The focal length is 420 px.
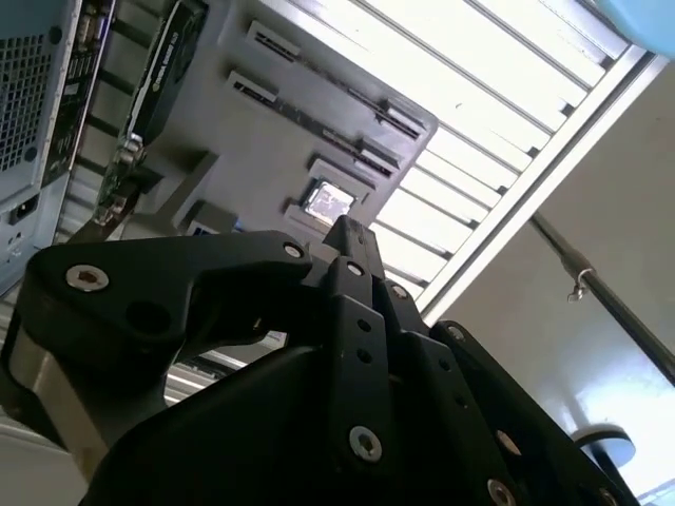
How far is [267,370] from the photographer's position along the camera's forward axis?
0.078m

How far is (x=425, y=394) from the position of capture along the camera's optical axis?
8.2cm

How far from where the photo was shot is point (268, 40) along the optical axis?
0.283m

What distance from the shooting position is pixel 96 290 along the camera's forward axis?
2.71 inches

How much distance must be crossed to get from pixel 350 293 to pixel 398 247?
303 millimetres

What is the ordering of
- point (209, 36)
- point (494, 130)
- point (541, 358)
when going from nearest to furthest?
point (209, 36), point (494, 130), point (541, 358)

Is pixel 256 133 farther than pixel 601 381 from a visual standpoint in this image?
No

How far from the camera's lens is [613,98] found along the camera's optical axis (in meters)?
0.328

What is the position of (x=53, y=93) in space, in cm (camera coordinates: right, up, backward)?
(-18.4, 10.4, -26.8)

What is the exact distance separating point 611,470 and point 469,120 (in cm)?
228.0

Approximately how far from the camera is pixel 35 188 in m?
0.304

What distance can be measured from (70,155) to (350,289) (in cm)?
32.8

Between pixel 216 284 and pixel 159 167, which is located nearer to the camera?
pixel 216 284

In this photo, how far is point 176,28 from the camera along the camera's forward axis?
235 millimetres

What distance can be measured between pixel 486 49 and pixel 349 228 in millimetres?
240

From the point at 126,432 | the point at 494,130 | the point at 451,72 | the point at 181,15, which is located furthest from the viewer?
the point at 494,130

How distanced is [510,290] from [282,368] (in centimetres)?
145.1

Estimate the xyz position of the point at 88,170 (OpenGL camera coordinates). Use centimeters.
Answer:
(-21.6, 7.1, -36.0)

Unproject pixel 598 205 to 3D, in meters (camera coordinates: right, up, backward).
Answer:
(0.789, 0.143, -1.245)

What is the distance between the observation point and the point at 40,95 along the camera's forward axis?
255mm

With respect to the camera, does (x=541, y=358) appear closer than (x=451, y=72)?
No

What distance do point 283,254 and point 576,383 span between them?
1908 millimetres

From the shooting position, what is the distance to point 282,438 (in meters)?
0.066
